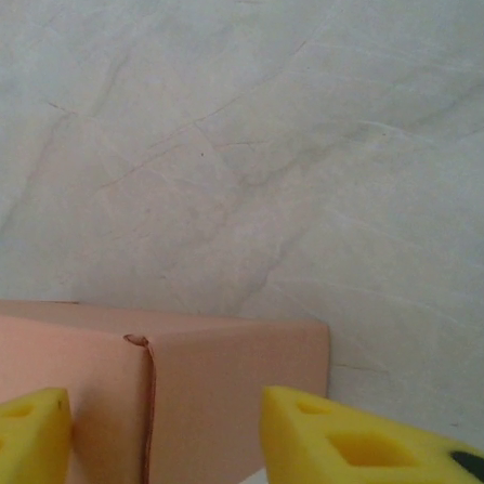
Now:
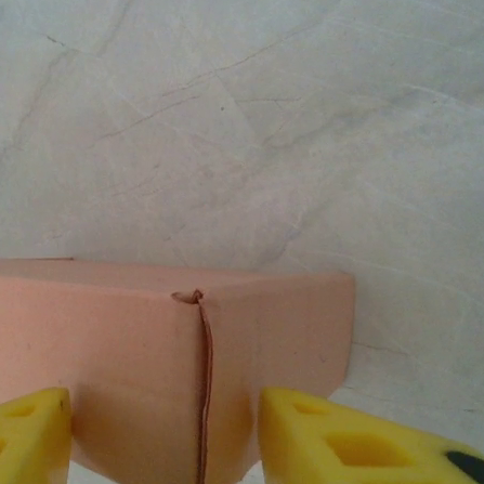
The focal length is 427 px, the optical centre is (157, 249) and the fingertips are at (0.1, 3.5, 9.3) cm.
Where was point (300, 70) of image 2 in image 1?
[266, 116]
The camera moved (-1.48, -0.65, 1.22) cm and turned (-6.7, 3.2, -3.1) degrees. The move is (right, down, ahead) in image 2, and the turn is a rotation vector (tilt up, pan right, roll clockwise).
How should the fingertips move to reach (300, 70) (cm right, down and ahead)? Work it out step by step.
Same point in image 1: (266, 116)
Lens distortion: small
With the camera's turn undone = (266, 116) rotated by (6.7, -3.2, 3.1) degrees = (254, 67)
Parallax in x = 254 − 300 = -46 px
Pixels from centre = 254 − 157 = 97 px
Depth = (focal length × move right − pixels from centre × move ahead) / parallax = (427 × (-1.48) − 97 × 1.22) / (-46) = (-631.96 − 118.34) / (-46) = -750.3 / (-46) = 16.3 cm
Right of the camera = (x − centre x) × depth / focal length = (300 − 157) × 16.3 / 427 = 5.5 cm
Down from the camera = (y − centre y) × depth / focal length = (70 − 249) × 16.3 / 427 = -6.8 cm
Offset = (right, down, depth) − fingertips = (5.5, -6.8, 16.3) − (0.1, 3.5, 9.3) = (5.4, -10.3, 7.0) cm
Between the fingers? no
